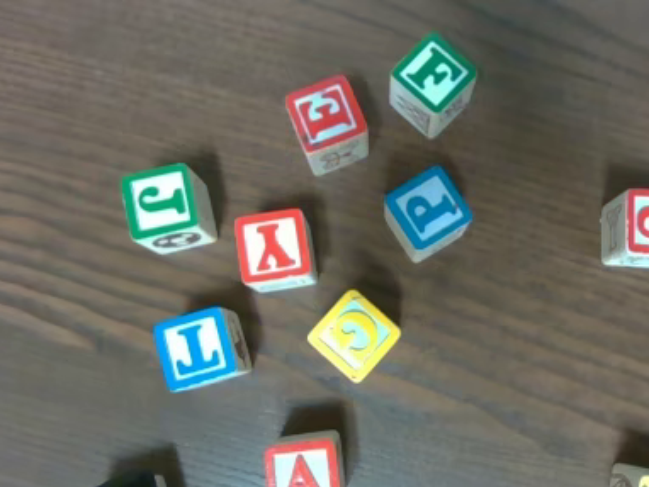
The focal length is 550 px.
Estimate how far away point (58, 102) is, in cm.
27.6
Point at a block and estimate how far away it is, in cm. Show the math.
Pixel: (434, 75)
Edge pixels: (402, 114), (461, 56)
Size in pixels = √((461 - 402)² + (114 - 56)²) = 83 px
Real size ≈ 3.8 cm
Depth = focal length × real size / size in pixels = 550 × 3.8 / 83 = 25.2 cm
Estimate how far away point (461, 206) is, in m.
0.25
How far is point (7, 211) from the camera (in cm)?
27.0
